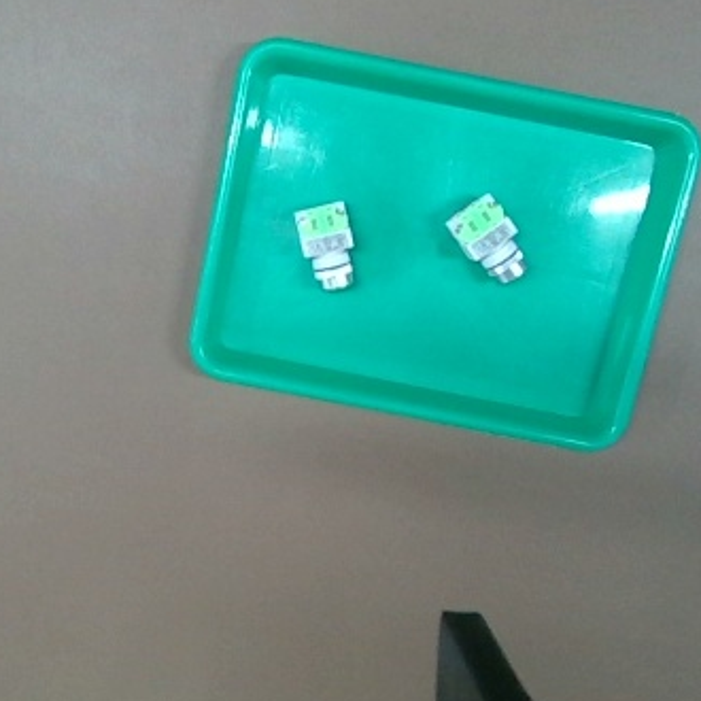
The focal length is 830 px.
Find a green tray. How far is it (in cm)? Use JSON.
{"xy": [536, 360], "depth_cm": 63.9}
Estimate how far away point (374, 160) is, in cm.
61.8
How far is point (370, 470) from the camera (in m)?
0.662
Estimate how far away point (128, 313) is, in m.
0.648
